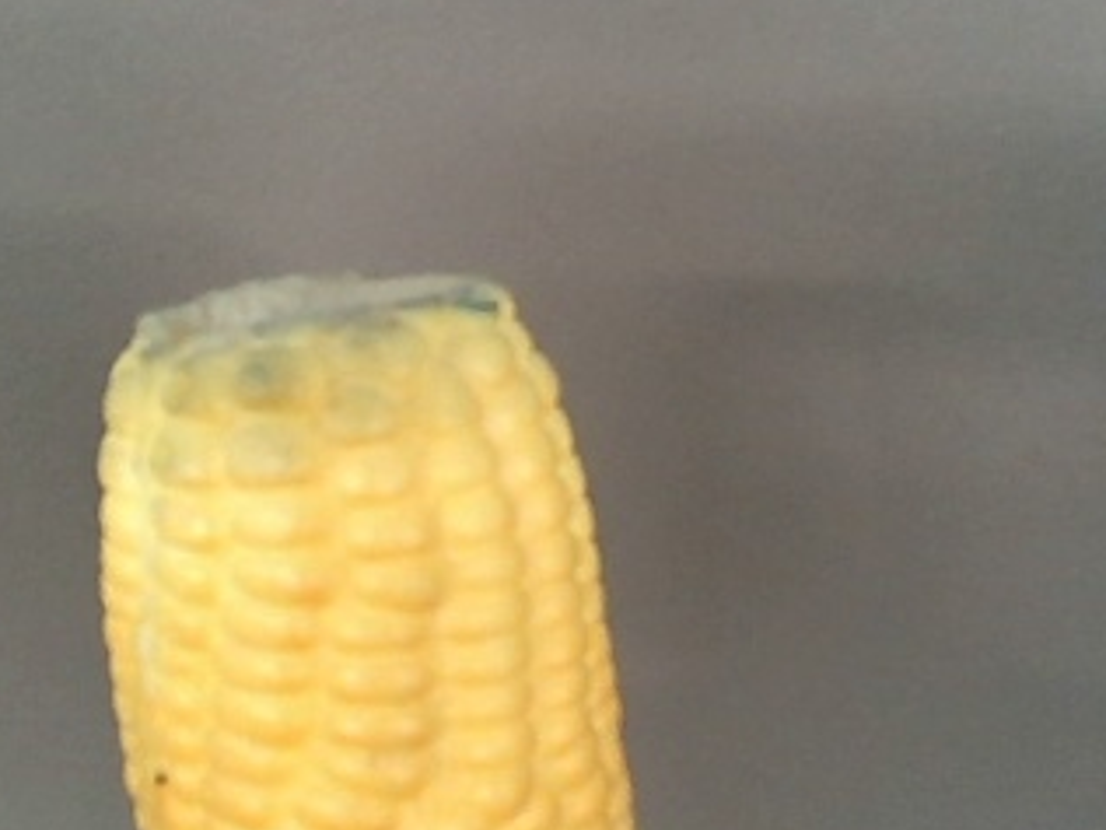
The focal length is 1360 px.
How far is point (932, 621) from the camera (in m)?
0.215
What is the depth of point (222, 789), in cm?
10.9
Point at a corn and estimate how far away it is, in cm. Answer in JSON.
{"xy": [355, 614], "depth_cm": 10.4}
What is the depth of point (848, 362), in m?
0.199
